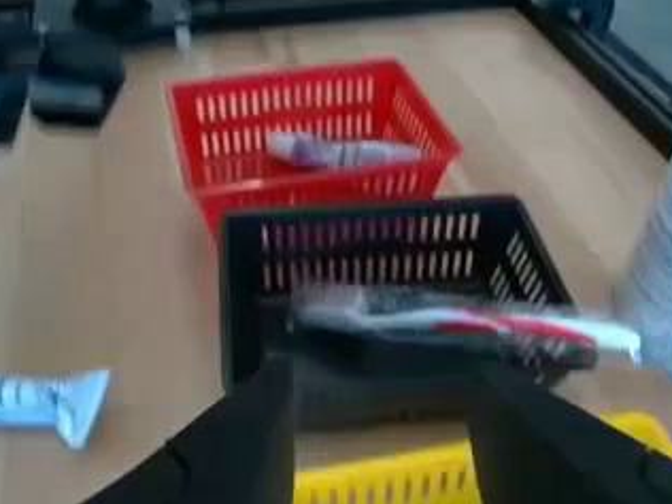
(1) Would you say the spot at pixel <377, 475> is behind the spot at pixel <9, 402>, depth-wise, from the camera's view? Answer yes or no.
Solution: no
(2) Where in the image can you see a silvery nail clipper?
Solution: no silvery nail clipper in view
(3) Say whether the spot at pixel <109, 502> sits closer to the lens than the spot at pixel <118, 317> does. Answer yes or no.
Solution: yes
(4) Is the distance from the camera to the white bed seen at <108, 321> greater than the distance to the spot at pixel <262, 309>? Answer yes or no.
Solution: not in the image
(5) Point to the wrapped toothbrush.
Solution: <466, 326>
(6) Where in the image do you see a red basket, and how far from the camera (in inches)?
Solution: <317, 124>, 18.4in
